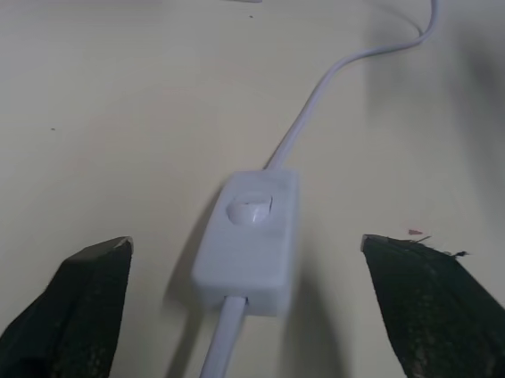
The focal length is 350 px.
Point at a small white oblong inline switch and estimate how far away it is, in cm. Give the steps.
Position in the image: (250, 209)
Opposite edges: (227, 209), (270, 209)
Apparent size = 270 - 227 = 43 px
Real size ~ 1.3 cm
Depth = focal length * real size / apparent size = 350 * 1.3 / 43 = 10.6 cm
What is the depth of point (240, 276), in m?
0.092
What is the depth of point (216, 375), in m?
0.079
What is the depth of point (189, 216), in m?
0.130
